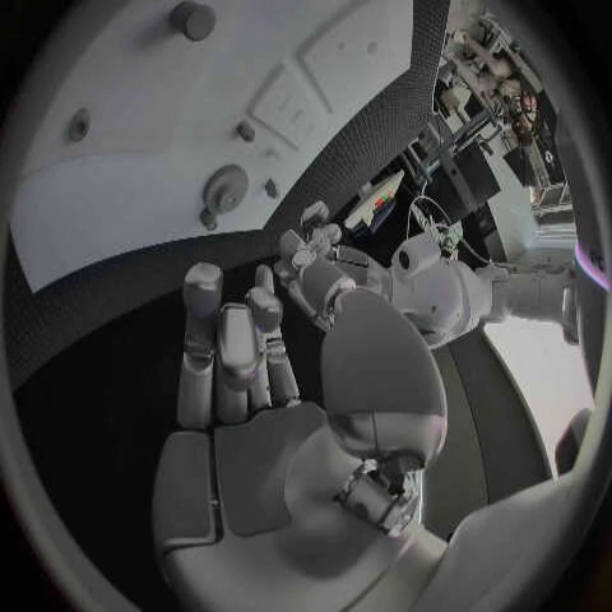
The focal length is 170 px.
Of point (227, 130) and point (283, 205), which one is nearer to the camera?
point (227, 130)

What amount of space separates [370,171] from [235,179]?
0.49m

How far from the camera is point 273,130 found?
157 millimetres

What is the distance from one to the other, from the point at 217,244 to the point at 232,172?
14.2cm

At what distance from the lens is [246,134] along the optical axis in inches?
5.13

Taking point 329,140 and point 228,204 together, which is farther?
point 329,140

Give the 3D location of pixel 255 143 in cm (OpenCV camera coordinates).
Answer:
(-5.3, -15.1, 16.1)

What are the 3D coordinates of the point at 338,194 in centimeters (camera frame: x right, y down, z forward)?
(11.5, -27.7, 48.4)

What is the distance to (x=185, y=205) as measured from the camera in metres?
0.16

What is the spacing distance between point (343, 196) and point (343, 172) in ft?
0.52

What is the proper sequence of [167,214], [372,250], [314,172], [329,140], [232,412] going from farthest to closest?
[372,250], [314,172], [329,140], [167,214], [232,412]

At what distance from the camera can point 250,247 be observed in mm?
393

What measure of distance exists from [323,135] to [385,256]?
2651 mm

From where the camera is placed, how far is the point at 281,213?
36.1 centimetres

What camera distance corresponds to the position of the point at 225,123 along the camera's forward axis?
0.12 m

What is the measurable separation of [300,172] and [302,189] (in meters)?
0.06

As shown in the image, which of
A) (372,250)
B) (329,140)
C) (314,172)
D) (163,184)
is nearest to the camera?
(163,184)

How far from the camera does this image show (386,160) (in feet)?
1.51

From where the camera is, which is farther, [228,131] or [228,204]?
[228,204]

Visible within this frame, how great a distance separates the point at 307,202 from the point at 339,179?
0.10m

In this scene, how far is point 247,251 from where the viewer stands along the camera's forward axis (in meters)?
0.40

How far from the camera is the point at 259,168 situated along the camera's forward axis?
20.2 centimetres

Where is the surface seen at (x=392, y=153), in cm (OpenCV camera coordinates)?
(29.9, -40.2, 43.5)
